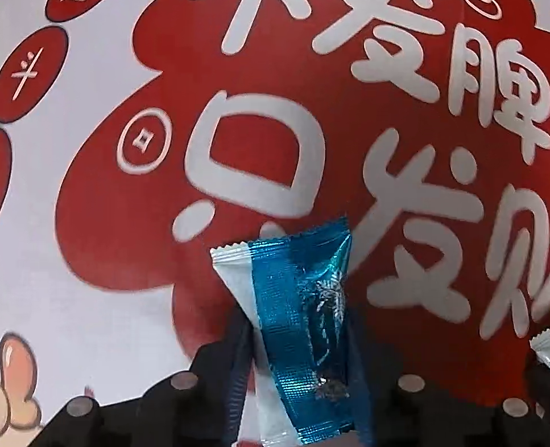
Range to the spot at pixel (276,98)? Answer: 5.7 in
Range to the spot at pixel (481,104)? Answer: 5.7 in
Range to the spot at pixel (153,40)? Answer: 5.9 in
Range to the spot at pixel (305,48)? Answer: 5.9 in
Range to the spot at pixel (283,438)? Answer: 4.6 in
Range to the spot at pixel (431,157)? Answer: 5.6 in
